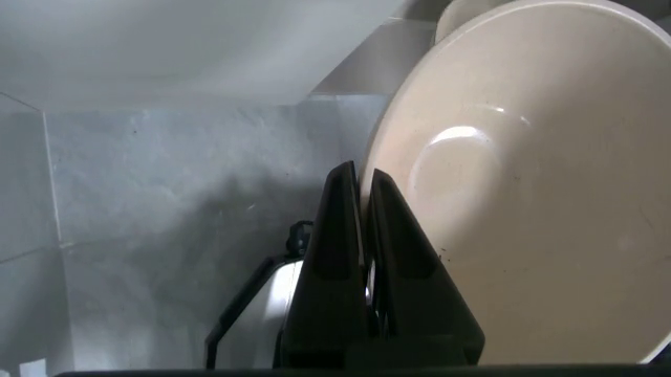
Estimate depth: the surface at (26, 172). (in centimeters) 52.4 centimeters from the camera.
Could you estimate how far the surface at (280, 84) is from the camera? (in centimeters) About 46.2 centimeters.
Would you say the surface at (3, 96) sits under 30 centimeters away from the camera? No
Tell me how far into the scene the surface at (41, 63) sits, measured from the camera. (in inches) About 11.6 inches.
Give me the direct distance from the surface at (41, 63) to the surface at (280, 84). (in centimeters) Roughly 25.1 centimeters.
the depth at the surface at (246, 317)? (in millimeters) The camera is 503 millimeters from the surface at (246, 317).
